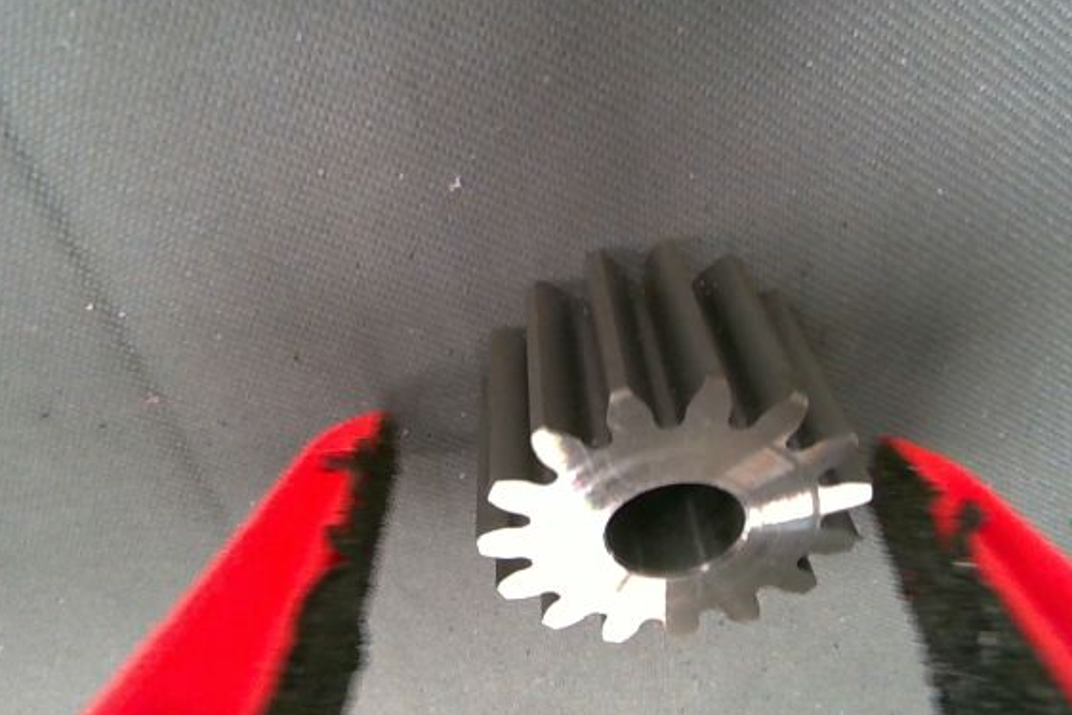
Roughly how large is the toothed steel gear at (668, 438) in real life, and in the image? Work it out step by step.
Actual size ≈ 4.1 cm
Edges: (477, 534), (817, 365)
Apparent size = √((817 - 477)² + (534 - 365)²) = 380 px
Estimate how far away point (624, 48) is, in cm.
7.4
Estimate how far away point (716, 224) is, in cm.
8.6
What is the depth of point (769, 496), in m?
0.077
